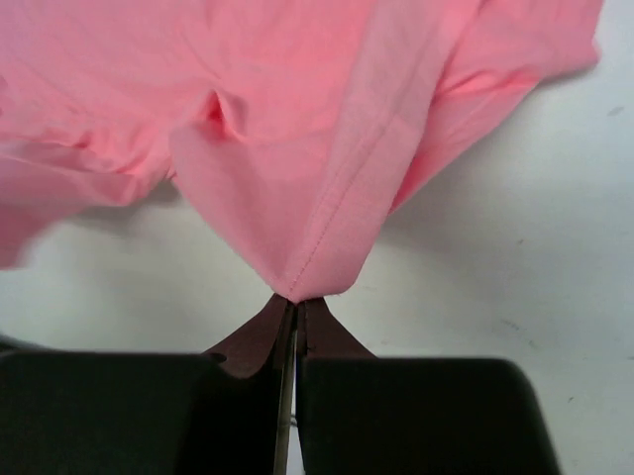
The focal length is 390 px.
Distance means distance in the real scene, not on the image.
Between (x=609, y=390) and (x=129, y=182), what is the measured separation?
41.4 cm

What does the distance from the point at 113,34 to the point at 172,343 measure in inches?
12.33

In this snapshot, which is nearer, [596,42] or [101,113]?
[596,42]

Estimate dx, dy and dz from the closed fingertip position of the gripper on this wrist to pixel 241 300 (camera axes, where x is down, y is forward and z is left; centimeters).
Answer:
(3.9, 23.3, 6.9)

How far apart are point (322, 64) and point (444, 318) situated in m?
0.217

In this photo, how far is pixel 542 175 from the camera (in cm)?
25.8

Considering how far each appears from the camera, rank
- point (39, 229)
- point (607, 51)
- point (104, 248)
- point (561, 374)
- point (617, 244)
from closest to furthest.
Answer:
point (607, 51), point (617, 244), point (561, 374), point (39, 229), point (104, 248)

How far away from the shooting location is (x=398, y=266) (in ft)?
1.033

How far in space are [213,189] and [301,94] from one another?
0.316ft

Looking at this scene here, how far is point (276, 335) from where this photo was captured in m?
0.089

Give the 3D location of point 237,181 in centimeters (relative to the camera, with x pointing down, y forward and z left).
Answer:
(-4.5, 28.3, 5.8)

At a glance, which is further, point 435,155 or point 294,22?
point 294,22

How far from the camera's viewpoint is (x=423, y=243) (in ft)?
0.990

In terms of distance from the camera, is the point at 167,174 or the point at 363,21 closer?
the point at 363,21

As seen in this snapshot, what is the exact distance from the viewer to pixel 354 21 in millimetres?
261

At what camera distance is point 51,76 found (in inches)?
14.17

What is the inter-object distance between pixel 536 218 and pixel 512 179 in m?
0.032

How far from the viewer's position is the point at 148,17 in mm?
314

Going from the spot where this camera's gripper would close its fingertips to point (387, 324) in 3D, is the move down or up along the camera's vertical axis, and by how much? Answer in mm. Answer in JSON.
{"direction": "down", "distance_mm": 53}

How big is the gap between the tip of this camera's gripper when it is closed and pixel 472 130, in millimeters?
162

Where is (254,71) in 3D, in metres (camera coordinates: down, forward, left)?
(-0.132, 0.296, 0.048)

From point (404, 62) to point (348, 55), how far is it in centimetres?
5.4

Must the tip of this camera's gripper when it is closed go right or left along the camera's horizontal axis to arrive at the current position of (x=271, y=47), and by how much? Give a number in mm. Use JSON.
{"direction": "left", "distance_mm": 27}

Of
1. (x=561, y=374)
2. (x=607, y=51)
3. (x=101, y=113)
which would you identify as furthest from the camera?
(x=101, y=113)

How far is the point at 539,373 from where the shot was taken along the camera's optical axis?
30.1cm

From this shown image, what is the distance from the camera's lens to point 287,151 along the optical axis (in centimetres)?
29.6

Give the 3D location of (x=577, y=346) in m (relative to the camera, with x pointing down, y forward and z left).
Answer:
(0.077, 0.285, -0.193)
